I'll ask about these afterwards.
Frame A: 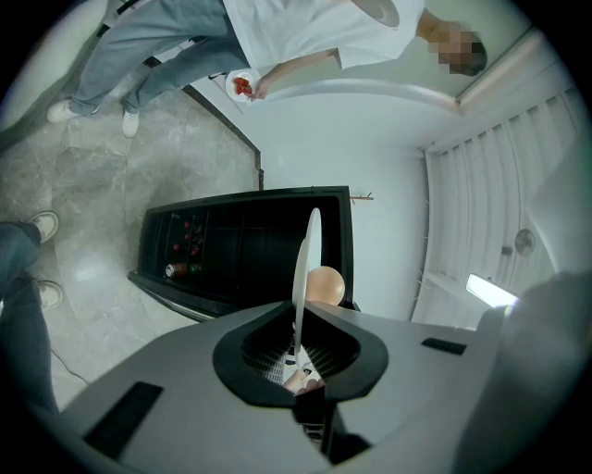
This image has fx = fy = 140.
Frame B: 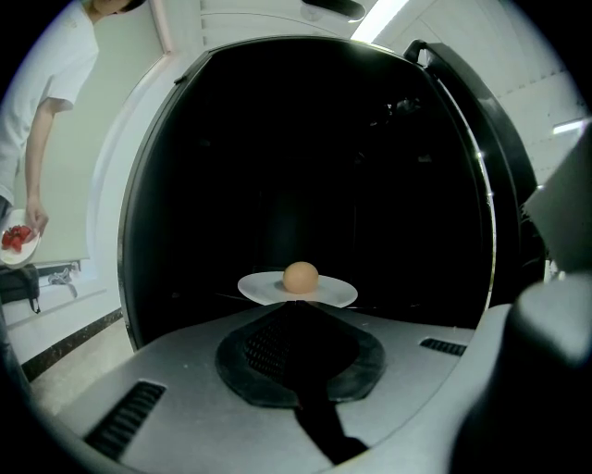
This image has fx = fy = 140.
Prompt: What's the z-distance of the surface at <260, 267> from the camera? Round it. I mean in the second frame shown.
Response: 37 cm.

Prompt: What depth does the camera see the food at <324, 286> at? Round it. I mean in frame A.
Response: 12 cm.

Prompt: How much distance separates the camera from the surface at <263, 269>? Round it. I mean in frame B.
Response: 37 cm.

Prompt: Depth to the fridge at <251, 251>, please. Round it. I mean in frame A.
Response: 71 cm.

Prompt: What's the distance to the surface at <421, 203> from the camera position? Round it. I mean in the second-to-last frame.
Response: 177 cm.

